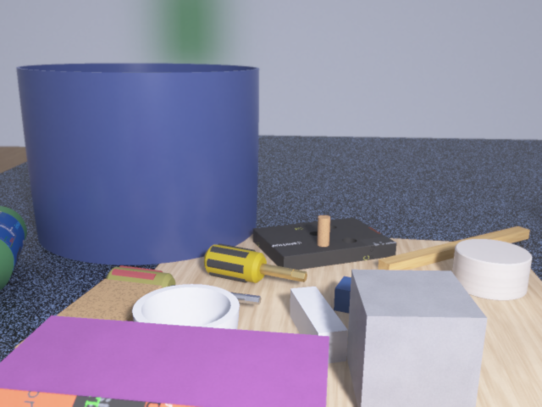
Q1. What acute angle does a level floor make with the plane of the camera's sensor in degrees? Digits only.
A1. 74

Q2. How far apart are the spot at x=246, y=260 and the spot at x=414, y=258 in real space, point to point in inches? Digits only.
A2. 6

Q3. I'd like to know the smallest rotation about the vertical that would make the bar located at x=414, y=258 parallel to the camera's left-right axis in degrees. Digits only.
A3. 31

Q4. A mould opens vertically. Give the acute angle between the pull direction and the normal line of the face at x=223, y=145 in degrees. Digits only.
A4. 90

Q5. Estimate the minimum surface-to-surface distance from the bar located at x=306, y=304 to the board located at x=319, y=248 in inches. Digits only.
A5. 3

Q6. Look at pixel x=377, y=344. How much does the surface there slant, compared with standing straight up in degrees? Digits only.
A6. 0

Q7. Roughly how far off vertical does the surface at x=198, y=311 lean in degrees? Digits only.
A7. 7

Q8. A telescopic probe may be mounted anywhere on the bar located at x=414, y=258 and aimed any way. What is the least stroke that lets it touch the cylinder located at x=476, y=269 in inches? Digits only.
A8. 1

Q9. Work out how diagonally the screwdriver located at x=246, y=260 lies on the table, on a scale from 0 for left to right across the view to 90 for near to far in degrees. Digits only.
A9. 25

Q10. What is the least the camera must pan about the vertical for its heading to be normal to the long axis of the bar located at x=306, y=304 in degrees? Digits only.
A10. 77

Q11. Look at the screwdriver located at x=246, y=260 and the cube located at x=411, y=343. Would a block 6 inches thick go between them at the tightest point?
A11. No.

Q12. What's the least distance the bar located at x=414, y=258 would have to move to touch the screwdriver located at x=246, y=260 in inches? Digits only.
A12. 3

